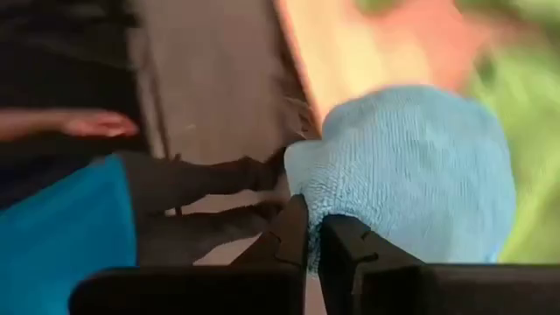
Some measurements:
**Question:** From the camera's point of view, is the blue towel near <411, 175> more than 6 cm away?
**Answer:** Yes.

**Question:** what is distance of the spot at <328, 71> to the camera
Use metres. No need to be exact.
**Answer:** About 0.35 m.

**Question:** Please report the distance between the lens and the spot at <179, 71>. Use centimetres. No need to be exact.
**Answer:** About 192 cm.

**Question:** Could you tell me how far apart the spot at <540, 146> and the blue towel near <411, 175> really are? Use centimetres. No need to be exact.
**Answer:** About 19 cm.

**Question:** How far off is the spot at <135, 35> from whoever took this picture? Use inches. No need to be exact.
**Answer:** About 85 in.

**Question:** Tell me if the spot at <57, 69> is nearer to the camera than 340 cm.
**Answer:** Yes.

